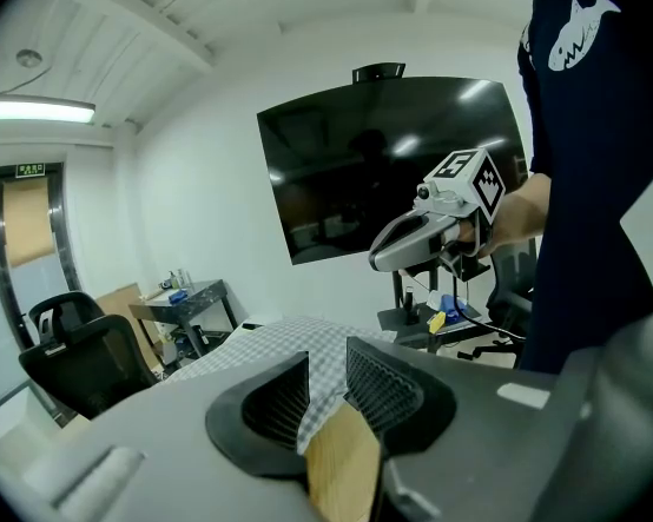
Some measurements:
Q1. How far back from the lens is point (x=345, y=117)?
A1. approximately 579 mm

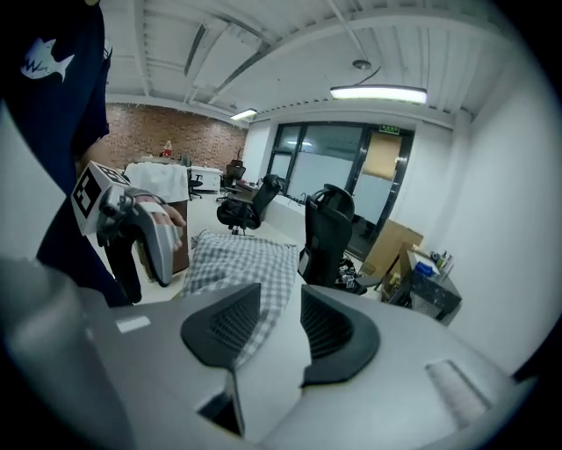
Q2. How far back from the lens is point (x=262, y=151)?
A2. approximately 3770 mm

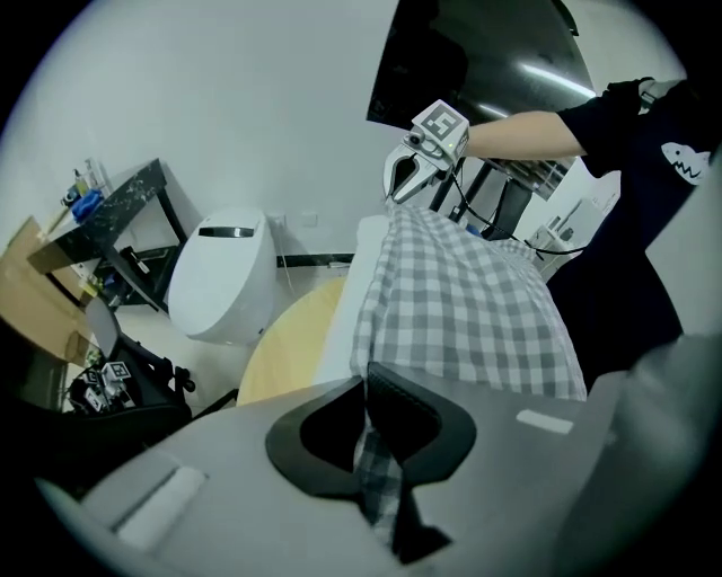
Q3. How far back from the lens is point (x=262, y=213)?
A3. approximately 758 mm

